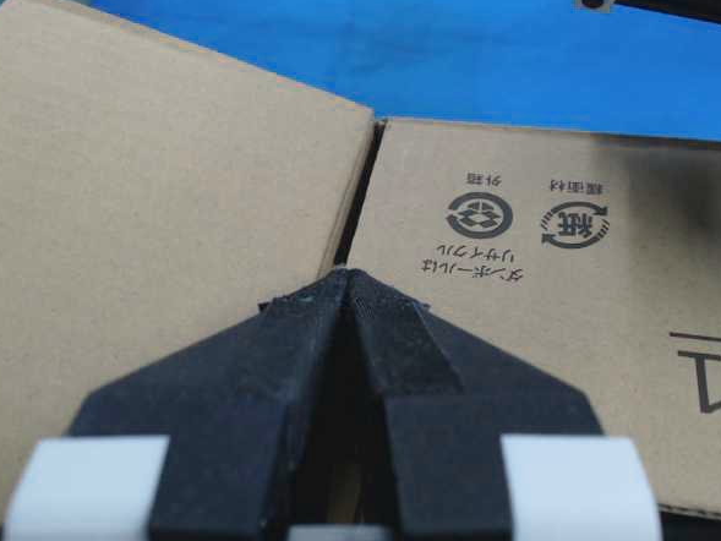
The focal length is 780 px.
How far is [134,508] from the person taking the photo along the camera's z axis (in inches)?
2.54

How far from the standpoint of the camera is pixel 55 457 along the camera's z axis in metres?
0.07

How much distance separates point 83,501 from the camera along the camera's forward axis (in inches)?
2.56

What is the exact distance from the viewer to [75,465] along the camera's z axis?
0.07m

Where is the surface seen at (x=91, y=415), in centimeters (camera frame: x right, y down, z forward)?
(-2.6, 1.4, 7.4)

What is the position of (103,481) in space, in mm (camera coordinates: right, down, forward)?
(-22, 18, 67)

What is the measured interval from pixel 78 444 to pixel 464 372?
42mm

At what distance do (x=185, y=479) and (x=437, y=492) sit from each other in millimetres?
22

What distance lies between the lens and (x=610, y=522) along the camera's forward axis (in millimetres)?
65

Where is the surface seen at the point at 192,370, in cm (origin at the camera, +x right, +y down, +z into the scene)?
(-1.9, 1.1, 8.7)

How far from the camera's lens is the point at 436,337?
104 mm

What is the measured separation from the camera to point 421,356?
0.10 m

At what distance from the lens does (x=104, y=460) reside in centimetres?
6.9

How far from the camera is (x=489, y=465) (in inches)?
2.75
